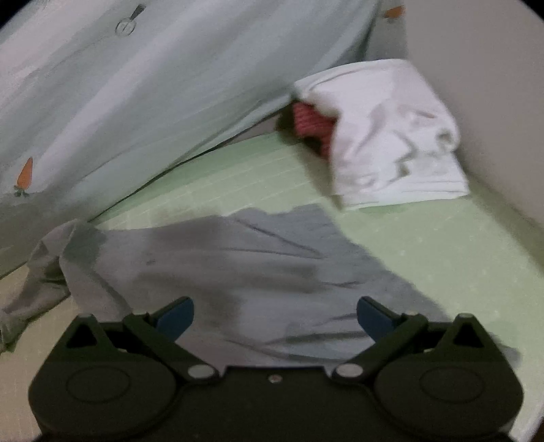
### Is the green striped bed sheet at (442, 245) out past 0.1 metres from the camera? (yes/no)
Yes.

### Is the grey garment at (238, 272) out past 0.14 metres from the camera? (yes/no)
Yes.

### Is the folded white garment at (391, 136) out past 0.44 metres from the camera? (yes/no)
No.

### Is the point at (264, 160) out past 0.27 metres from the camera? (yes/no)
Yes.

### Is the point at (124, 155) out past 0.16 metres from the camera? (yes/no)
Yes.

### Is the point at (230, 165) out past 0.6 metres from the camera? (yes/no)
No.

